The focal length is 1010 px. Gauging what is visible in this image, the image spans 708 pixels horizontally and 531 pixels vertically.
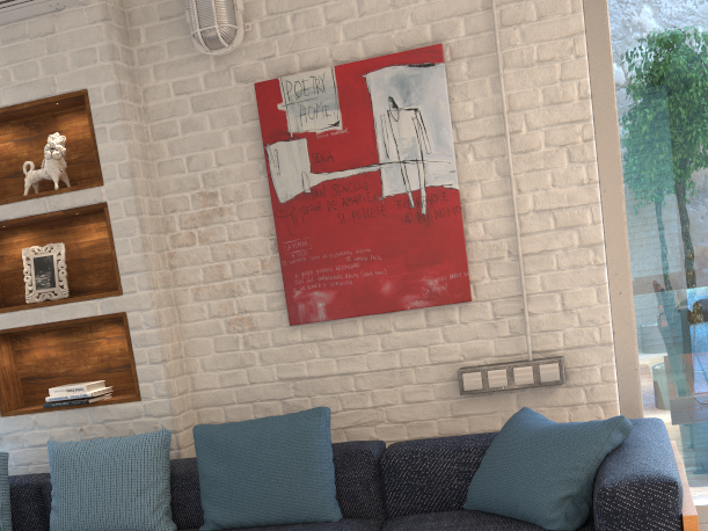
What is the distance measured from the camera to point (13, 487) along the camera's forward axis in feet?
13.2

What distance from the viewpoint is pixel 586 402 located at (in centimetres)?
389

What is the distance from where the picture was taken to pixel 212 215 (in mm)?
4245

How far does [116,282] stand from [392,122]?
1348 millimetres

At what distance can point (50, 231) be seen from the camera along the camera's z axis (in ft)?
14.5

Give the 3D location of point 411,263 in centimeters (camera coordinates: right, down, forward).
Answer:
(22, 0, 401)

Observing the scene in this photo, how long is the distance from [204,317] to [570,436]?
5.73 ft

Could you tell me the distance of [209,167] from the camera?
4243mm

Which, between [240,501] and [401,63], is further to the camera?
[401,63]

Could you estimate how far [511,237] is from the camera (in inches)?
156

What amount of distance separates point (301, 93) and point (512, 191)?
90 cm

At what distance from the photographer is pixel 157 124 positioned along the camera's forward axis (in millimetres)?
4295

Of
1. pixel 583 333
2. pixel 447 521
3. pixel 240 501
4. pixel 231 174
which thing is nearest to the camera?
pixel 447 521

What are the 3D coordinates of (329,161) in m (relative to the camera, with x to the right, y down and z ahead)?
(-0.10, -0.39, 4.09)

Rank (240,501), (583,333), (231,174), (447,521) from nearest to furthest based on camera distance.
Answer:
(447,521) → (240,501) → (583,333) → (231,174)

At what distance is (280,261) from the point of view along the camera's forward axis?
4.14 m

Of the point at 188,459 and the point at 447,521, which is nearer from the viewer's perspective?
the point at 447,521

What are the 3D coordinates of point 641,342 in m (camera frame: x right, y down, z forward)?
(1.10, 0.30, 3.94)

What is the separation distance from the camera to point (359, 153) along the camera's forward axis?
13.3 ft

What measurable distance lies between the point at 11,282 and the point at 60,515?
120 cm

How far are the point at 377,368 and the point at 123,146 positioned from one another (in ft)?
4.38

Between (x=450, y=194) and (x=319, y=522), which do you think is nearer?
(x=319, y=522)

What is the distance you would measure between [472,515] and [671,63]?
1.80 m
